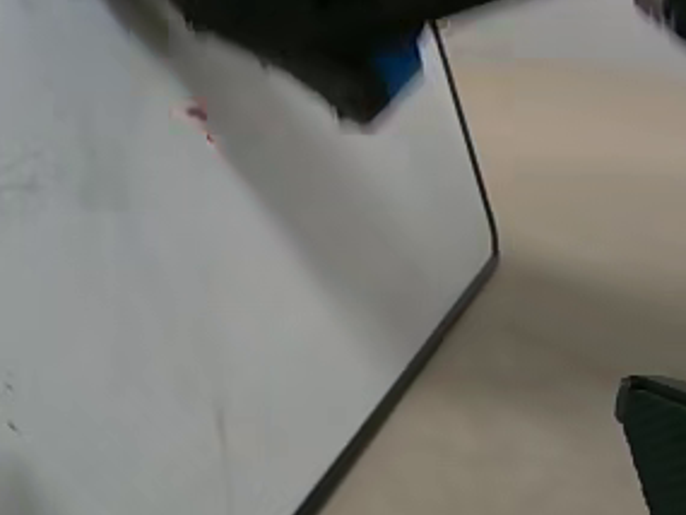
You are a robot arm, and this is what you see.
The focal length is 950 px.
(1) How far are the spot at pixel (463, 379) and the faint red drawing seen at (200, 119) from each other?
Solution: 9.8 cm
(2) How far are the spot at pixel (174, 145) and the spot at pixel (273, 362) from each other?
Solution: 4.7 cm
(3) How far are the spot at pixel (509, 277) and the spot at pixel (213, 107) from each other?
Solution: 13.7 cm
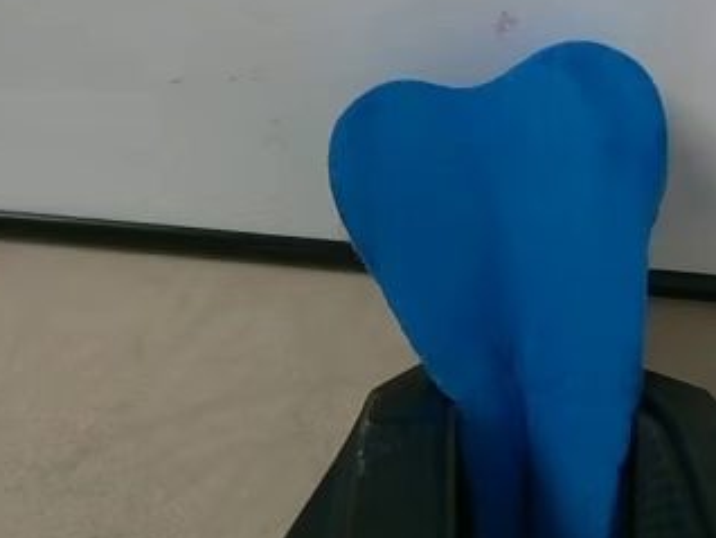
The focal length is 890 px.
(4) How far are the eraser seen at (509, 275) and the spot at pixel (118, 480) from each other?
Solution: 6.5 cm
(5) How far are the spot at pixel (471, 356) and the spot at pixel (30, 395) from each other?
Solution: 7.3 cm
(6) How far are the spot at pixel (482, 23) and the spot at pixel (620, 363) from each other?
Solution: 4.5 cm
